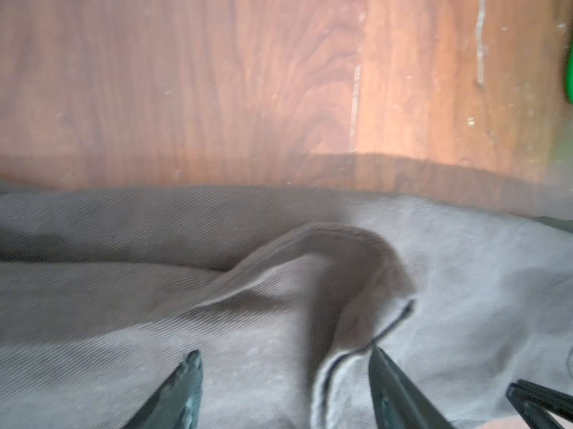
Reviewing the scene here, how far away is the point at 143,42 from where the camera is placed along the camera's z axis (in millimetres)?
108

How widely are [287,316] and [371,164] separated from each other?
105mm

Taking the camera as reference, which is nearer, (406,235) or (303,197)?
(303,197)

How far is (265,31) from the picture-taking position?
4.92 inches

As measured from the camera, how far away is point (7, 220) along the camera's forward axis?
0.325ft

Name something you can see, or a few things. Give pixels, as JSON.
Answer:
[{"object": "trousers", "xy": [340, 282]}]

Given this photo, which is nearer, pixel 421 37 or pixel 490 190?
pixel 421 37

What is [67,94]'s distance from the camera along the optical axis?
10.2 centimetres

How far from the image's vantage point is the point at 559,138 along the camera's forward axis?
0.226 m

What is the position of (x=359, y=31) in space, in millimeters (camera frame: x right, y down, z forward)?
(43, -101, 143)

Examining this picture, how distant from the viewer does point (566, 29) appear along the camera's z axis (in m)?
0.204

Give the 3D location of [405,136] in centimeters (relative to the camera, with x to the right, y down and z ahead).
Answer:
(8.2, -5.0, 16.6)

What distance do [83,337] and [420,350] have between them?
0.712 ft

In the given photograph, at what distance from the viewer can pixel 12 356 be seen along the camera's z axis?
0.096 meters

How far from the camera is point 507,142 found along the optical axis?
20.2cm

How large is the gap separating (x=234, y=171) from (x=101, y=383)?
0.113m

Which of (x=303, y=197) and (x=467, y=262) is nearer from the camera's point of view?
(x=303, y=197)

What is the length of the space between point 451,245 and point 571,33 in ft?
0.684
